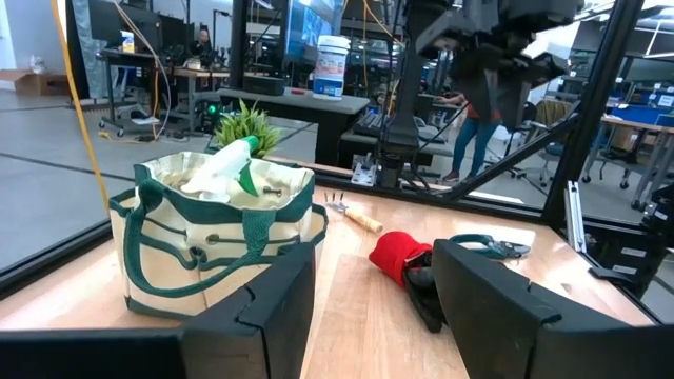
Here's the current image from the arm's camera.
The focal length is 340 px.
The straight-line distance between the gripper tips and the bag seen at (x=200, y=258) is 198 millimetres.
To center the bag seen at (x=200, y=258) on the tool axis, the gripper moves 119 millimetres left and 83 millimetres down.
